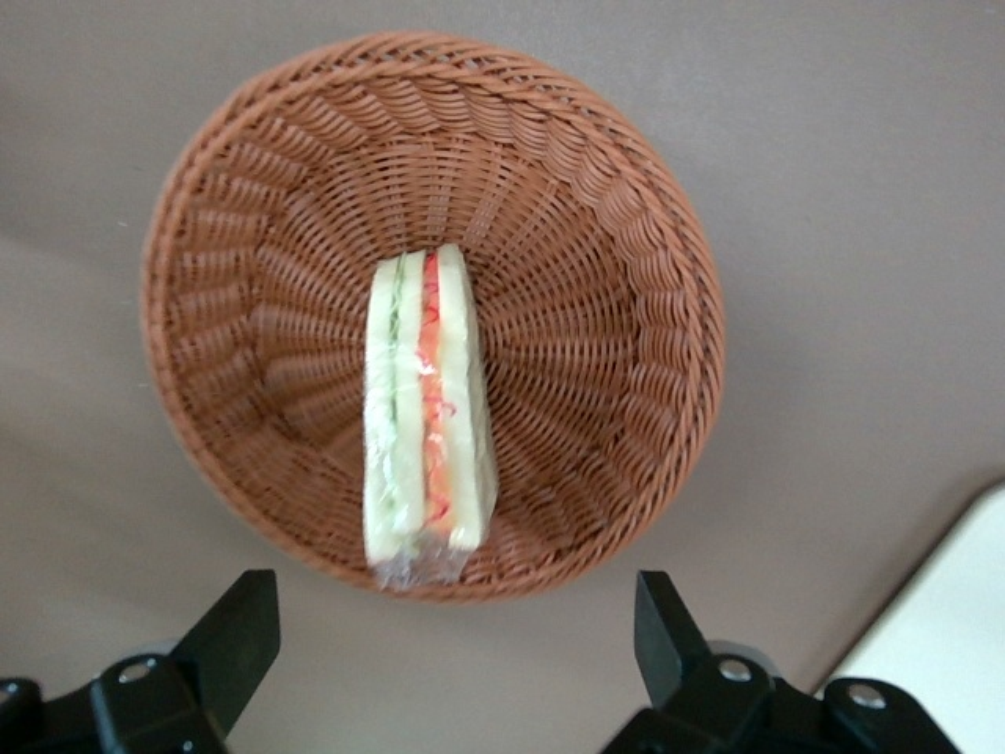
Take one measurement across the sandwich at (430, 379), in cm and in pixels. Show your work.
Real size ≈ 15.6 cm
Edge pixels: (430, 252), (430, 581)
Apparent size = 581 − 252 = 329 px
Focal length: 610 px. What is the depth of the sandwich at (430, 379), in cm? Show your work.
Distance from the camera = focal length × real size / apparent size = 610 × 15.6 / 329 = 28.9 cm
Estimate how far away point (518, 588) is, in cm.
34.4
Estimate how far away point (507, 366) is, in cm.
33.9
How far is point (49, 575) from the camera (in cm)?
45.1
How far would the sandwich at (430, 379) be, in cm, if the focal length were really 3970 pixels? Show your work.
Distance from the camera = focal length × real size / apparent size = 3970 × 15.6 / 329 = 188.2 cm
